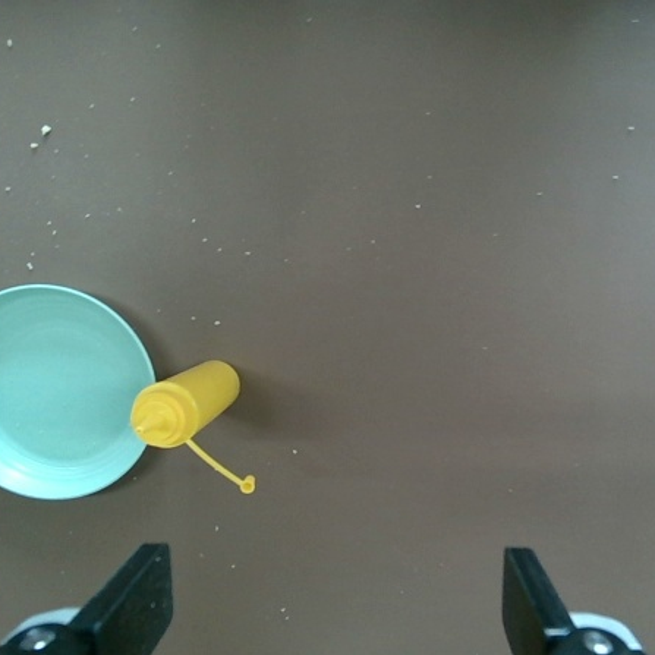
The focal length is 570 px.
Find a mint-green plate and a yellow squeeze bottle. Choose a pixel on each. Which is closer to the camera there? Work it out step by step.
Mint-green plate: pixel (43, 369), depth ≈ 52.8 cm
Yellow squeeze bottle: pixel (176, 406), depth ≈ 38.7 cm
Comparison: 38.7 < 52.8
Answer: yellow squeeze bottle
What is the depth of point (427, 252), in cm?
53.0
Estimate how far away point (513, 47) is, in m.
0.509
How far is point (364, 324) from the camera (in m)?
0.536
